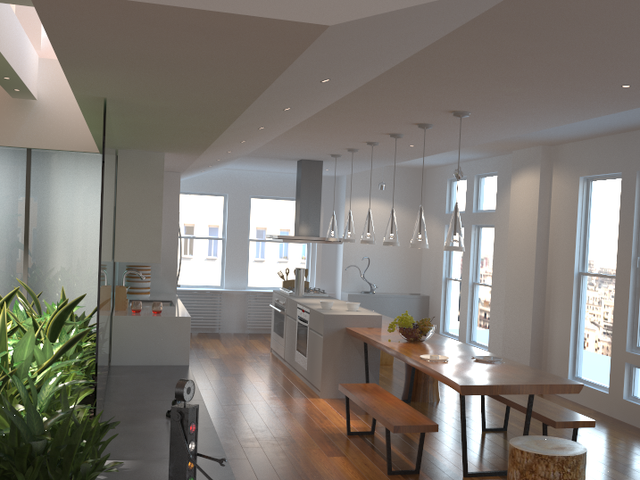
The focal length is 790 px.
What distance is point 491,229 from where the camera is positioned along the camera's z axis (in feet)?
34.0

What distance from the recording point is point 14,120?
7397 mm

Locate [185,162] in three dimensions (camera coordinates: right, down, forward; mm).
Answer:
(-1359, -779, 8156)

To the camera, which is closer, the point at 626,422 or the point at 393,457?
the point at 393,457

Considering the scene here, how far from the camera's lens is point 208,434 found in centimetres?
482

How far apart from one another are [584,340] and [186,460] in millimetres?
5557

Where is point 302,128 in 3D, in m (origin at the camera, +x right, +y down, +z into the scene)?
(-0.15, -0.97, 6.95)

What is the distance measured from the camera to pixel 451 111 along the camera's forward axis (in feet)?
18.4

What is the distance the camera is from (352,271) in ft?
40.3

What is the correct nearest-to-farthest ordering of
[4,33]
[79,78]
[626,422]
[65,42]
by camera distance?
[65,42] → [79,78] → [4,33] → [626,422]

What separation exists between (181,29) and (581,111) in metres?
3.42

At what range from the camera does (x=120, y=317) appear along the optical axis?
7070 millimetres

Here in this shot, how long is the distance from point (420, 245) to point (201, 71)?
326 centimetres

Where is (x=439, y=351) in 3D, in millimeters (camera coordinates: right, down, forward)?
(968, 907, 6336)

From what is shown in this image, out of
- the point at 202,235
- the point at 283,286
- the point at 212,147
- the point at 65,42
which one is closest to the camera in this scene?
the point at 65,42

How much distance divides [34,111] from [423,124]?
11.9 feet

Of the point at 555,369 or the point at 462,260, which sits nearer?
the point at 555,369

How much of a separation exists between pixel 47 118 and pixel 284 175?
544 cm

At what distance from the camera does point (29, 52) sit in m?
6.77

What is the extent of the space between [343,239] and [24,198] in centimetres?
312

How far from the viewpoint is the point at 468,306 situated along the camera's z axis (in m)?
10.7

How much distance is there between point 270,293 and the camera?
12.5 metres

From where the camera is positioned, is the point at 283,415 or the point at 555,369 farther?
the point at 555,369
